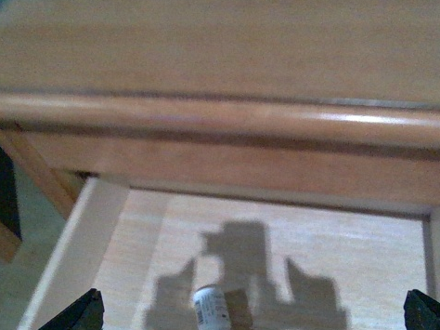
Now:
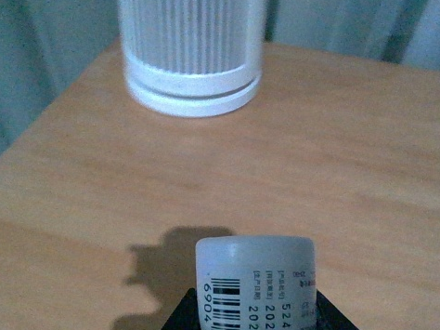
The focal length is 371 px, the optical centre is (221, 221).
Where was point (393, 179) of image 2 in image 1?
out of view
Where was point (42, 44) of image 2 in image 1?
out of view
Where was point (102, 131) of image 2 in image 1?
out of view
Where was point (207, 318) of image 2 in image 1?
moved
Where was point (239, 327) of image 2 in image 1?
moved
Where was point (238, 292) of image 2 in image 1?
moved
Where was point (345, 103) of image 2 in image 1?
out of view
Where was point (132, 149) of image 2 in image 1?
out of view
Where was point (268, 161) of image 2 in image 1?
out of view
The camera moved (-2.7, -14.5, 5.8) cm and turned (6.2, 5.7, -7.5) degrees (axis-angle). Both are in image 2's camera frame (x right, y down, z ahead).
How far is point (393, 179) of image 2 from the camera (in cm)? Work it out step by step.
Match in image 1: out of view, so can't triangulate
Depth by eye ~ 28.7 cm
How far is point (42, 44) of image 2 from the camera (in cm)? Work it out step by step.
Match in image 1: out of view, so can't triangulate
Depth by eye ~ 59.1 cm
